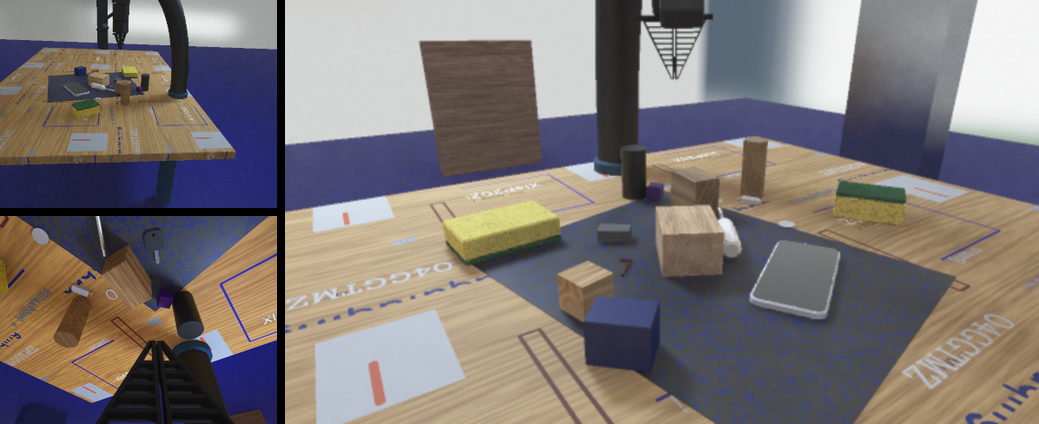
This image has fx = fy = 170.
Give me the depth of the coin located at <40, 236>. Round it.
9 inches

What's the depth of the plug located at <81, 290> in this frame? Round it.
11 inches

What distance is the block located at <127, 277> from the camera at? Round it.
9 inches

